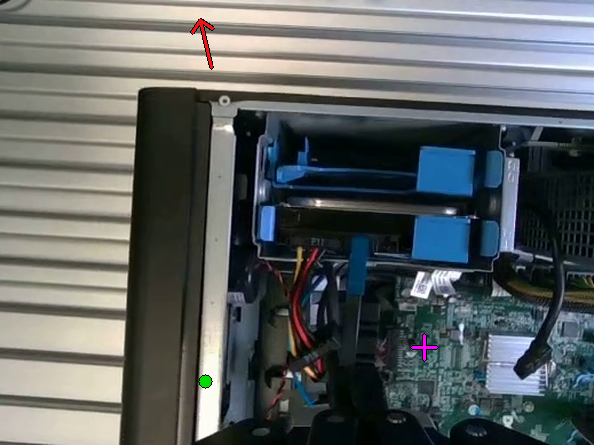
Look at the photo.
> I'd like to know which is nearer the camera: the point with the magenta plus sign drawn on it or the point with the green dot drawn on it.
The point with the green dot drawn on it
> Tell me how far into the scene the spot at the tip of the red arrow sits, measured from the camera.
37.9 centimetres
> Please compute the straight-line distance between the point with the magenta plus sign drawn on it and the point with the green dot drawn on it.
20.1 centimetres
